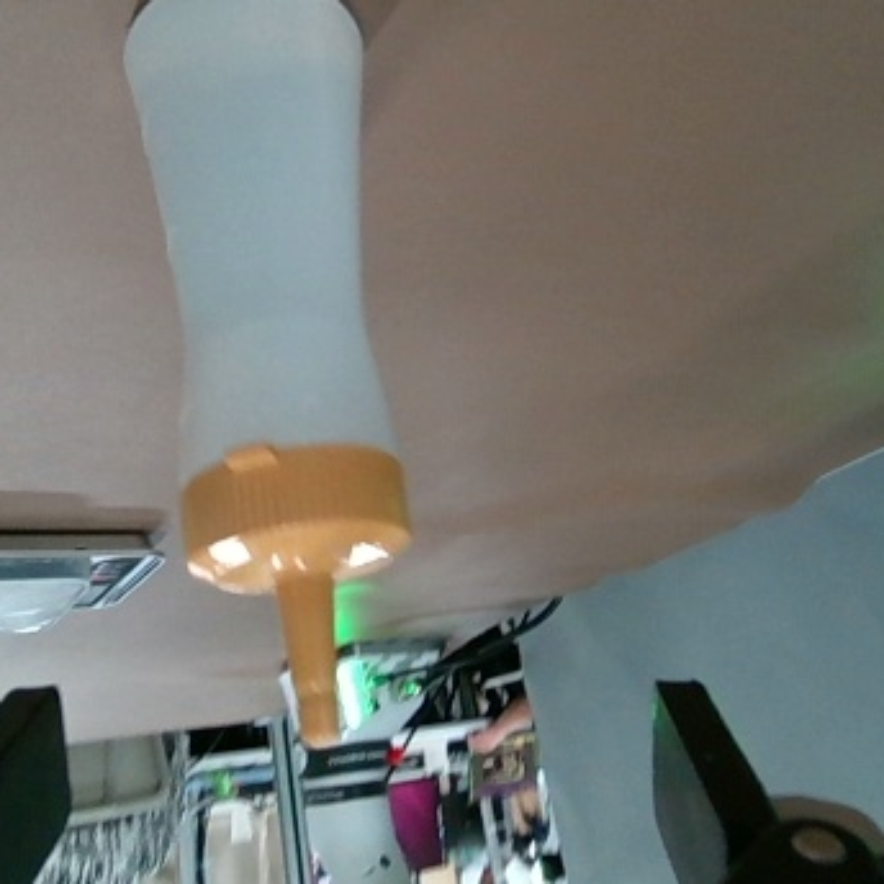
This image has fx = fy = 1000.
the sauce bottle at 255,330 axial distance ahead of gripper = 0.076 meters
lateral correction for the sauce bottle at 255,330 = left
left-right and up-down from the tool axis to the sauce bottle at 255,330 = 0.029 meters left / 0.052 meters up
